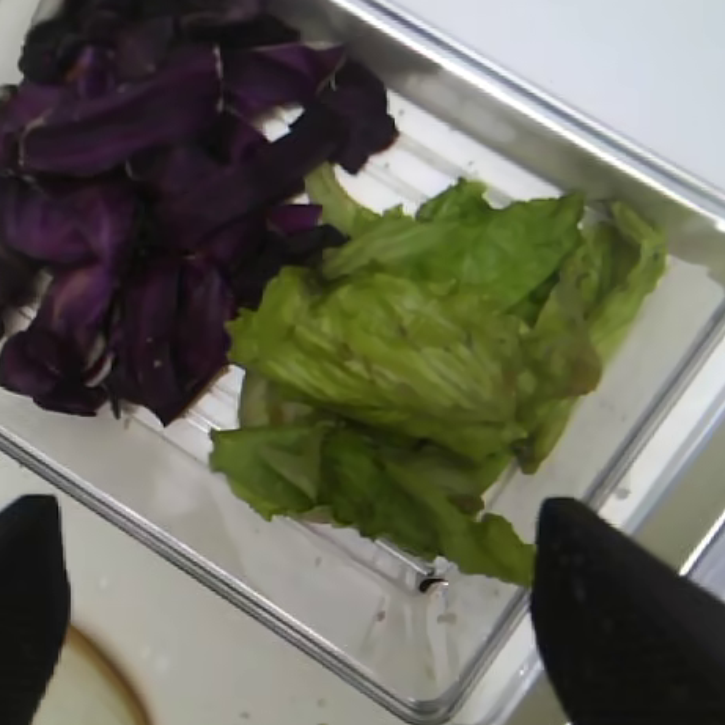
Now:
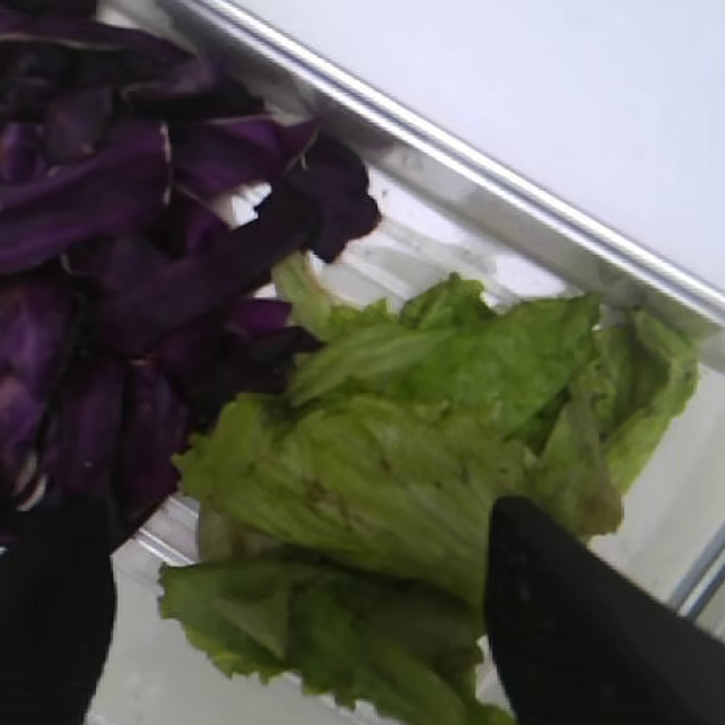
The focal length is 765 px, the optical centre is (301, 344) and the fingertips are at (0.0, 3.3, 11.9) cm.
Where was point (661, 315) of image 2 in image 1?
[635, 206]
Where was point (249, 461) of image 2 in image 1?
[289, 325]
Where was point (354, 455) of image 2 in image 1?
[376, 324]
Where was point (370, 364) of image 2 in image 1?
[389, 249]
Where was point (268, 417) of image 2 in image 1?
[305, 287]
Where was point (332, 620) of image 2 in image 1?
[358, 460]
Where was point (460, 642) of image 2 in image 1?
[466, 491]
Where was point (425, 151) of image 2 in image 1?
[441, 64]
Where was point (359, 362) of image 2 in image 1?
[380, 248]
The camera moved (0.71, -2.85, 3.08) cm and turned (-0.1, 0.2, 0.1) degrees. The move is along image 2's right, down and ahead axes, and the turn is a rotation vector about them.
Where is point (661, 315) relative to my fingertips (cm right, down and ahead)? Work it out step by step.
Same point in image 1: (635, 206)
Lens distortion: small
Without the rotation = (635, 206) rotated by (0.1, -0.2, -0.1) degrees = (632, 204)
Parallax in y = 204 - 315 = -111 px
Pixels from centre = 204 - 344 = -140 px
Depth = (focal length × move down - pixels from centre × move ahead) / parallax = (765 × (-2.85) - (-140) × 3.08) / (-111) = (-2180.25 - (-431.2)) / (-111) = -1749.05 / (-111) = 15.8 cm
Right of the camera = (x - centre x) × depth / focal length = (661 - 301) × 15.8 / 765 = 7.4 cm
Down from the camera = (y - centre y) × depth / focal length = (315 - 344) × 15.8 / 765 = -0.6 cm
Offset = (right, down, depth) - fingertips = (7.4, -0.6, 15.8) - (0.0, 3.3, 11.9) = (7.4, -3.9, 3.9) cm
Between the fingers? no
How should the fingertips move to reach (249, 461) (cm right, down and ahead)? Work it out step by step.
Same point in image 1: (289, 325)
Lens distortion: small
Without the rotation = (289, 325) rotated by (0.1, -0.2, -0.1) degrees = (286, 324)
Parallax in y = 324 - 461 = -137 px
Pixels from centre = 324 - 344 = -20 px
Depth = (focal length × move down - pixels from centre × move ahead) / parallax = (765 × (-2.85) - (-20) × 3.08) / (-137) = (-2180.25 - (-61.6)) / (-137) = -2118.65 / (-137) = 15.5 cm
Right of the camera = (x - centre x) × depth / focal length = (249 - 301) × 15.5 / 765 = -1.1 cm
Down from the camera = (y - centre y) × depth / focal length = (461 - 344) × 15.5 / 765 = 2.4 cm
Offset = (right, down, depth) - fingertips = (-1.1, 2.4, 15.5) - (0.0, 3.3, 11.9) = (-1.1, -0.9, 3.6) cm
Between the fingers? no
